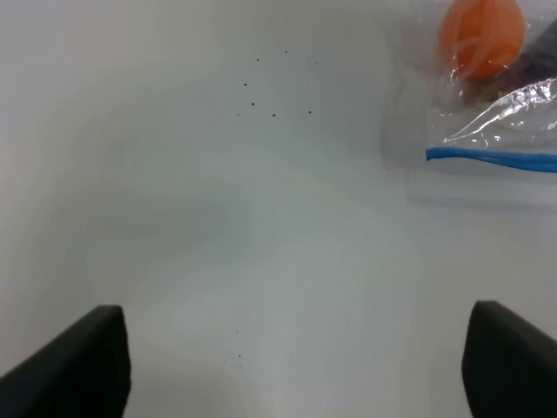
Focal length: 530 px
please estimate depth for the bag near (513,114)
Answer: About 467 millimeters.
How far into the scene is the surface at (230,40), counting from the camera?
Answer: About 523 millimeters.
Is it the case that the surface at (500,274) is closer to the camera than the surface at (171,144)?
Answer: Yep.
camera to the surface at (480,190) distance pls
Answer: About 446 millimeters.
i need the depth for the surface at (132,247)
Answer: About 410 millimeters.
